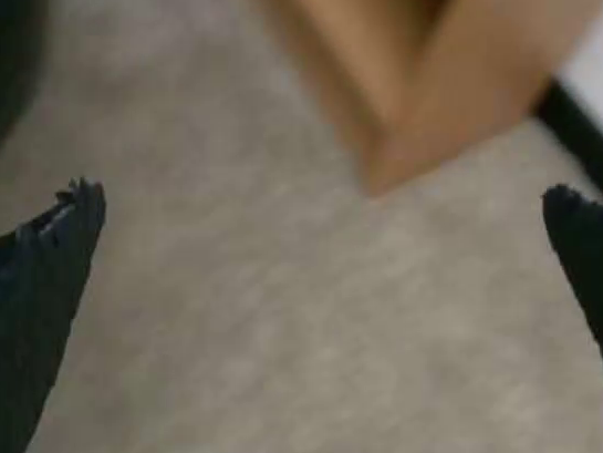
From the lens, the surface at (155,96) is about 486 mm away.
Going straight from the surface at (277,52) to the surface at (463,135) covers 214 mm.
Relative to the camera, the surface at (11,156) sits at a depth of 399 mm.
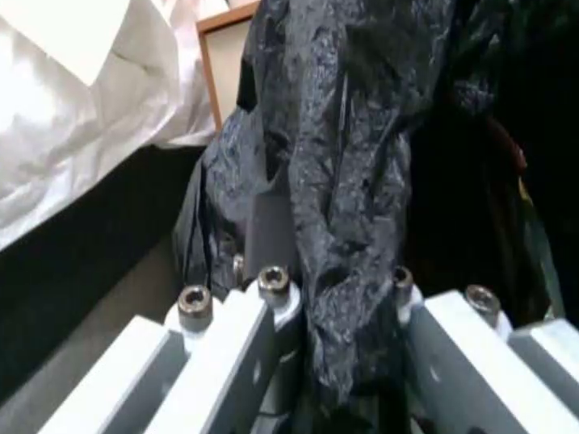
From the lens, the surface at (144,61) is about 491 mm away.
Going straight from the surface at (136,248) to the surface at (144,61) covers 220 mm.
Relative to the camera, the surface at (161,238) sits at a depth of 666 mm.
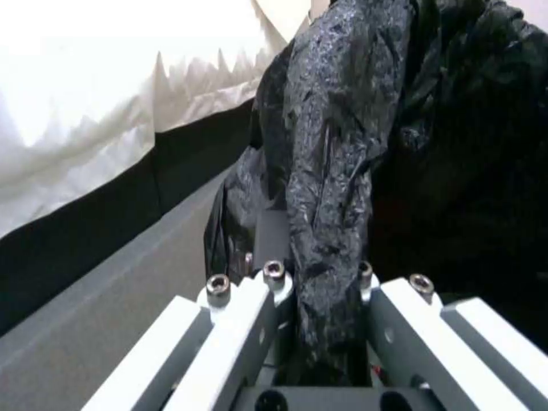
From the lens, the surface at (468,69) is about 157 mm away.
Going straight from the surface at (468,69) to the surface at (416,127) covers 37 mm.
Relative to the camera, the surface at (71,44) sits at a depth of 298 mm.
